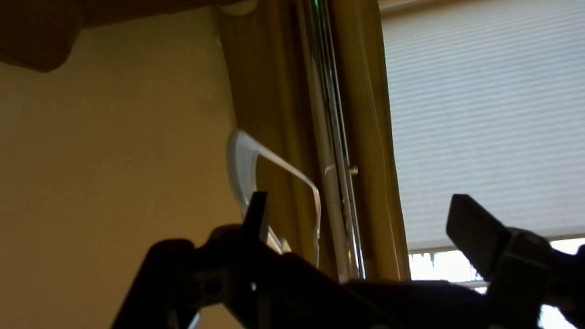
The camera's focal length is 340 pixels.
estimated 3D distance, point (271, 81) to point (463, 198): 102 centimeters
farther object (point (338, 179) | point (238, 33)): point (238, 33)
measured distance point (378, 98) to point (338, 179): 79 centimeters
nearest to cam (point (50, 246)|point (271, 81)): point (271, 81)
measured distance point (50, 246) to point (296, 15): 139 centimeters
